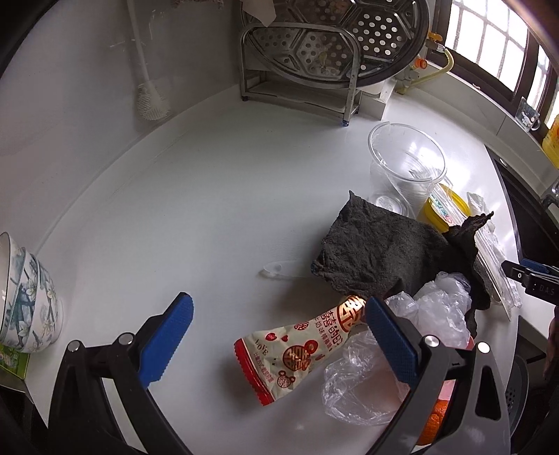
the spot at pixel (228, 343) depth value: 14.5 centimetres
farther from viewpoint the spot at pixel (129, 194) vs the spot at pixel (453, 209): the spot at pixel (129, 194)
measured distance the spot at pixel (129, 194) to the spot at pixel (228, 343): 22.8 centimetres
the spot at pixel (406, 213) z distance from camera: 21.3 centimetres
